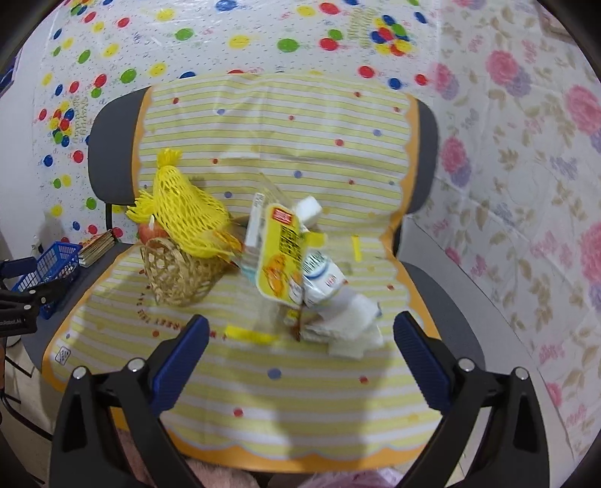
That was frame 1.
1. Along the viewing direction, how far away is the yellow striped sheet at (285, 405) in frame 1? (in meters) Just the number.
0.198
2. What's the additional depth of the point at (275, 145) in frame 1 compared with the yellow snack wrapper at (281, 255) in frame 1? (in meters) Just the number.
0.123
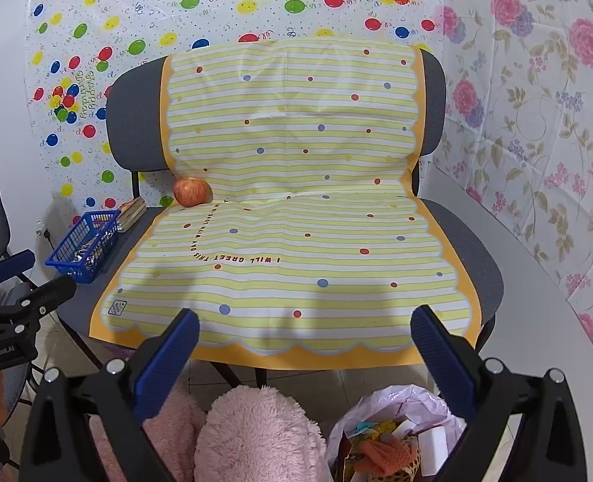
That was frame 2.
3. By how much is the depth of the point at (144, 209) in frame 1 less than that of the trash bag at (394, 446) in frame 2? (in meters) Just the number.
0.098
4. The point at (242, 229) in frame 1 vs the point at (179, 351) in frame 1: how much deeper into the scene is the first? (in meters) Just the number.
0.249
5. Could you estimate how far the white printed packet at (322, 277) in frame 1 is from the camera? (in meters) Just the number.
0.321
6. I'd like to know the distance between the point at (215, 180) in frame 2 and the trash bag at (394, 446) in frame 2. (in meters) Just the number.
0.669
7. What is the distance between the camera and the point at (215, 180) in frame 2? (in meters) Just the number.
0.577
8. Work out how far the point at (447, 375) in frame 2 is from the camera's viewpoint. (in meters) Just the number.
0.071
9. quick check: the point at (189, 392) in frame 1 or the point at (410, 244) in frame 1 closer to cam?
point at (189, 392) in frame 1
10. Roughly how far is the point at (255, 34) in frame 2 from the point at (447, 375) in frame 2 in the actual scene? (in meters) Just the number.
0.739
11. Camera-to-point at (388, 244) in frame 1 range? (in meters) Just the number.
0.491
